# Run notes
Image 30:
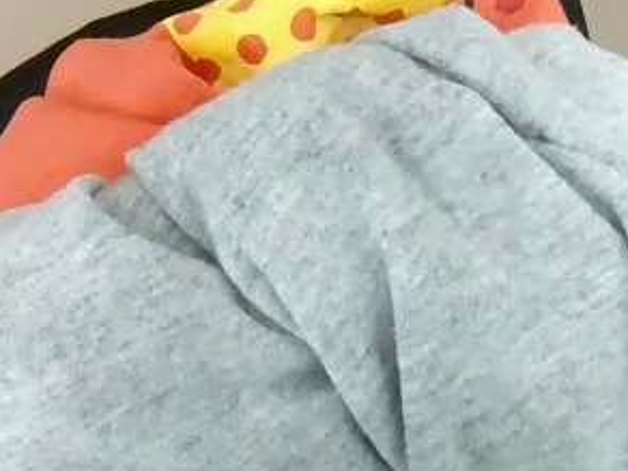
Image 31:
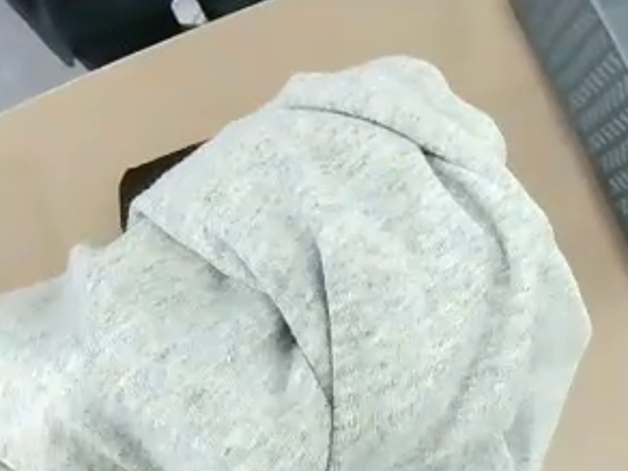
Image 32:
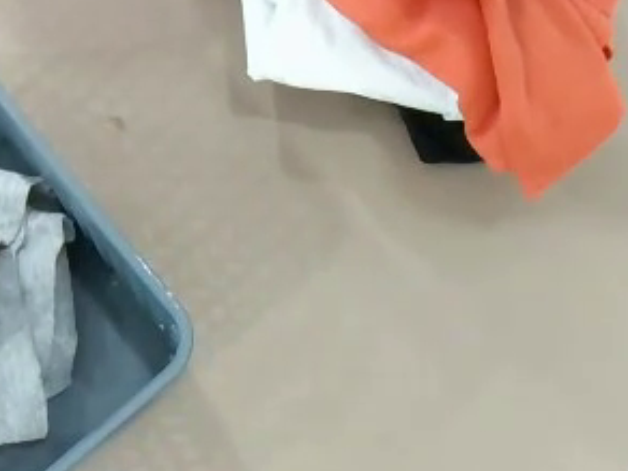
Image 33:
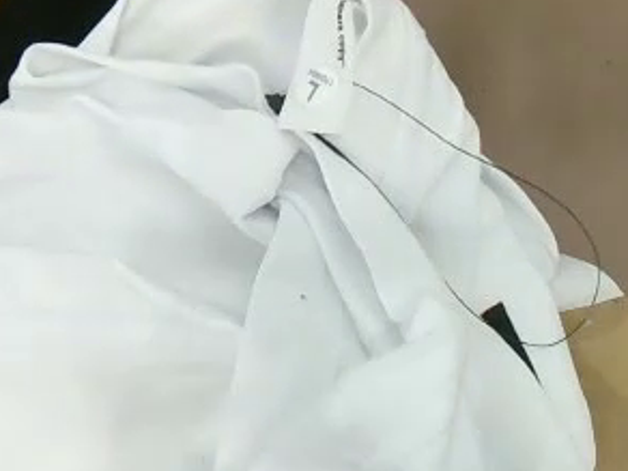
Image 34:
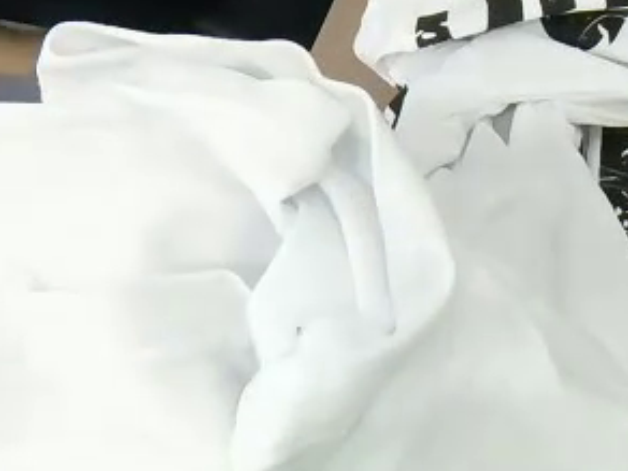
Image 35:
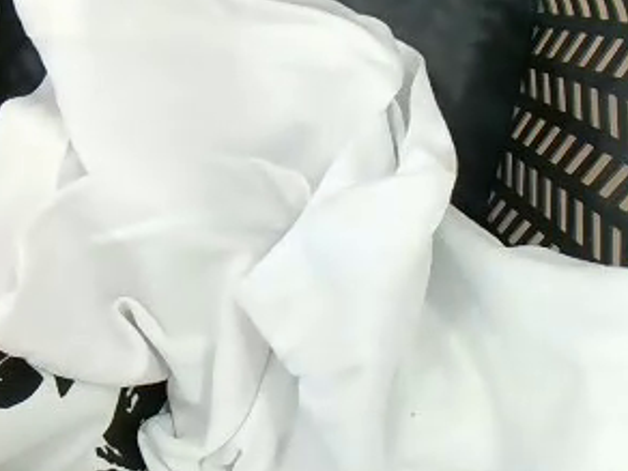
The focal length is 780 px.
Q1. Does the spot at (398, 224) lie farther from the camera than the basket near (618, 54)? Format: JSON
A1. {"answer": false}

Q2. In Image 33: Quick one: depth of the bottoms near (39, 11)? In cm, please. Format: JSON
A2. {"answer_cm": 23.3}

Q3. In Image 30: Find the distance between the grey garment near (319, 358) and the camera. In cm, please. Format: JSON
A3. {"answer_cm": 10.6}

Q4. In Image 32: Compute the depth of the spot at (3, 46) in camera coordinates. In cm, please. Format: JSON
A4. {"answer_cm": 50.3}

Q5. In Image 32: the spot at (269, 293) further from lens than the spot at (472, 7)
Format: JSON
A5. {"answer": true}

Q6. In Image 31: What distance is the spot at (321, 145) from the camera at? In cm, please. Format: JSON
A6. {"answer_cm": 14.3}

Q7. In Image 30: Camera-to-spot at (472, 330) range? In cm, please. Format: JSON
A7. {"answer_cm": 10.5}

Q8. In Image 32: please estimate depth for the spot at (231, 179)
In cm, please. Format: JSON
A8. {"answer_cm": 49.9}

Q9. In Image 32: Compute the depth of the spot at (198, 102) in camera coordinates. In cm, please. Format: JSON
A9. {"answer_cm": 50.9}

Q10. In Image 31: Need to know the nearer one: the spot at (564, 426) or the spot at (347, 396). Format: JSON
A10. {"answer": "spot at (347, 396)"}

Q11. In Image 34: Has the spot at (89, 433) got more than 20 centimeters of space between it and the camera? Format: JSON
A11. {"answer": false}

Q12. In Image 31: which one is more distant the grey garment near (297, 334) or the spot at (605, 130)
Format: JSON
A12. {"answer": "spot at (605, 130)"}

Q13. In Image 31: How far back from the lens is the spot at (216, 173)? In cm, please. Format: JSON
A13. {"answer_cm": 13.9}

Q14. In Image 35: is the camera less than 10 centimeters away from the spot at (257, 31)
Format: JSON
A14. {"answer": false}

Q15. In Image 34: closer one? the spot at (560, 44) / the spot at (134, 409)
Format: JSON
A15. {"answer": "spot at (134, 409)"}

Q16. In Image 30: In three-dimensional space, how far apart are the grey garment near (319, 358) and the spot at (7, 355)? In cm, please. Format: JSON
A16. {"answer_cm": 4.5}

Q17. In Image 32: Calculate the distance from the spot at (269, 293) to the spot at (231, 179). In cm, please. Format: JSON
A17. {"answer_cm": 7.8}

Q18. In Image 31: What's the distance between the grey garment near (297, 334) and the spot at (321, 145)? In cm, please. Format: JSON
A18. {"answer_cm": 3.8}

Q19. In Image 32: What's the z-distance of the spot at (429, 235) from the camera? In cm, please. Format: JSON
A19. {"answer_cm": 50.6}

